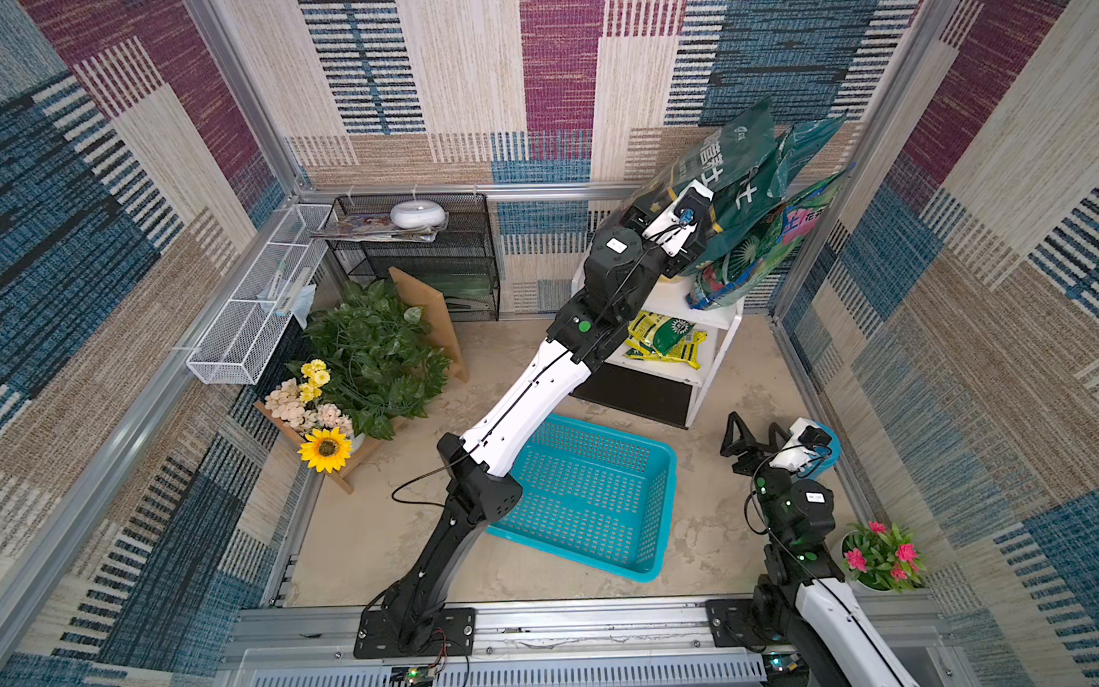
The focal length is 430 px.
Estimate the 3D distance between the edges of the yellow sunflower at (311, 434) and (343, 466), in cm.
7.3
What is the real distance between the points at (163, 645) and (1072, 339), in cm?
130.2
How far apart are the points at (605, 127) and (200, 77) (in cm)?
69.6
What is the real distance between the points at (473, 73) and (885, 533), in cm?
103.5
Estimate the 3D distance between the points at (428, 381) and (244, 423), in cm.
33.3
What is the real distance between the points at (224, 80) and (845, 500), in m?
1.43
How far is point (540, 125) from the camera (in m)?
0.86
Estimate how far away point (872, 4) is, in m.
0.72
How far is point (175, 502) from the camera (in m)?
0.65
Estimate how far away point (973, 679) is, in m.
0.71
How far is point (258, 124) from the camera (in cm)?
81.8
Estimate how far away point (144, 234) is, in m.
0.60
